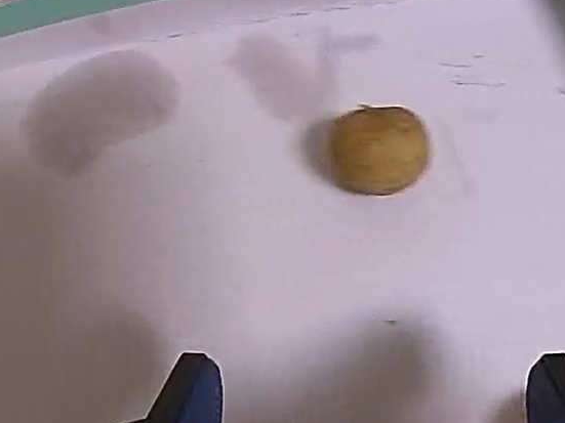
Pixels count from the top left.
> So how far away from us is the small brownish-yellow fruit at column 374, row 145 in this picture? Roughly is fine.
about 16 cm
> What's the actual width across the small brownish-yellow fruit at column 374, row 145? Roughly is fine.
about 3 cm
